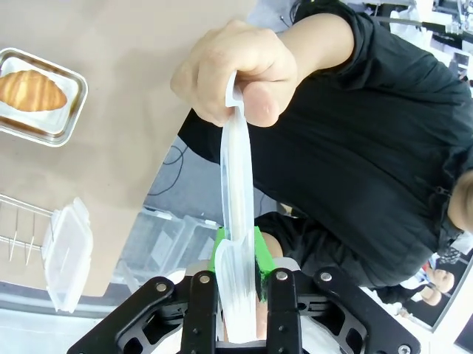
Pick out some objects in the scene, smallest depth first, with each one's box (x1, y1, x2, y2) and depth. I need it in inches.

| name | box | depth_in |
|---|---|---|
| croissant | [0, 70, 67, 112] | 12.4 |
| silver metal tray | [0, 48, 88, 148] | 13.7 |
| metal wire rack | [0, 194, 52, 266] | 16.3 |
| clear plastic storage box | [115, 208, 220, 285] | 68.2 |

